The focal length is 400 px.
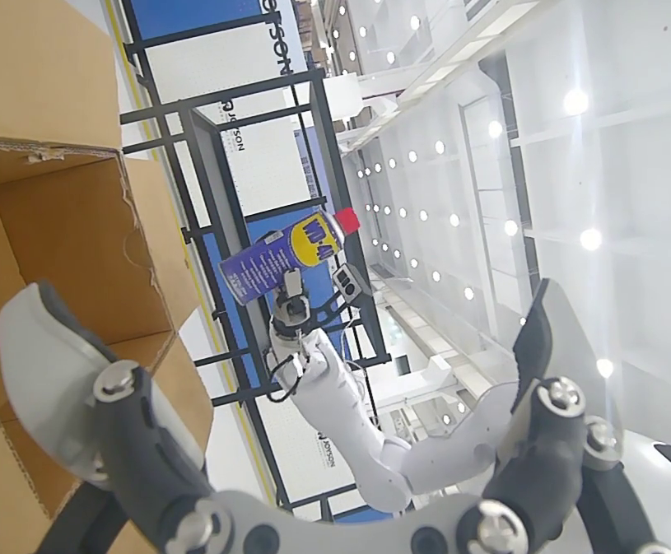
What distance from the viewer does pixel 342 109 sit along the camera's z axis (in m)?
6.07

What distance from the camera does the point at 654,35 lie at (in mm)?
3564

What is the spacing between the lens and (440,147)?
21.364 ft

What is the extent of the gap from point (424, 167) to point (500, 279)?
2.39m

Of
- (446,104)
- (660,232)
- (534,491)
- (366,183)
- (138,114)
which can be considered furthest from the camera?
(366,183)

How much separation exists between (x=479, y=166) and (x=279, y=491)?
516.0 centimetres

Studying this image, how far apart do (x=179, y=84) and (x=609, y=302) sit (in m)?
5.15

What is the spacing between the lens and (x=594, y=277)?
475.6 centimetres

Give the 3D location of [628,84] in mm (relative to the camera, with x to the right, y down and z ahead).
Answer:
(3149, -2069, 3943)

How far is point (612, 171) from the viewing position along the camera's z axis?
436.5 centimetres

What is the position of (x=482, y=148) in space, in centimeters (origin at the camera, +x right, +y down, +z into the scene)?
(224.5, -195.7, 585.9)

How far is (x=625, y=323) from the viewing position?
451.4 cm

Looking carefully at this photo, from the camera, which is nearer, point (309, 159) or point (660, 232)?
point (309, 159)

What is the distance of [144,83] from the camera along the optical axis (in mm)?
2798

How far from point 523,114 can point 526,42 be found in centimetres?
90.3

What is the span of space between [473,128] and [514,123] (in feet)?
2.12

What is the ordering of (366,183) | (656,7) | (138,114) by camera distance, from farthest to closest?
(366,183)
(656,7)
(138,114)

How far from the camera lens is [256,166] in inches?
118.97

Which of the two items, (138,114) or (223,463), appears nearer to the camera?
(138,114)

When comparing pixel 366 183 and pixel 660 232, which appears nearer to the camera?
pixel 660 232

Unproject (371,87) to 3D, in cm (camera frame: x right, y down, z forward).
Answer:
(56.1, -294.1, 600.2)

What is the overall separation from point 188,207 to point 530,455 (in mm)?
3195

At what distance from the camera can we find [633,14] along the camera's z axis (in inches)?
143.09
